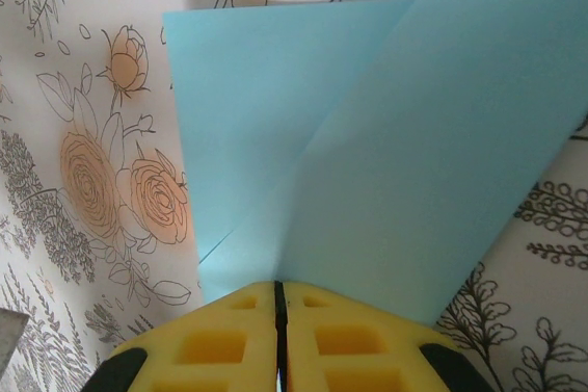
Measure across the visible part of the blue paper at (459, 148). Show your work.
Actual span ≈ 3.0 cm
Endpoints: (364, 71), (521, 199)
Span in pixels = √((521 − 364)² + (199 − 71)²) = 203 px
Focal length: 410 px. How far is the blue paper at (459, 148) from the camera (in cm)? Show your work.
Depth = focal length × actual span / span in pixels = 410 × 3.0 / 203 = 6.1 cm
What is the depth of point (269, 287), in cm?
8.5
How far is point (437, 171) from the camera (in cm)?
6.4
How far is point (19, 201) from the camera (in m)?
0.195
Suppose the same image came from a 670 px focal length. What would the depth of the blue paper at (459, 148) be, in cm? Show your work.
Depth = focal length × actual span / span in pixels = 670 × 3.0 / 203 = 9.9 cm
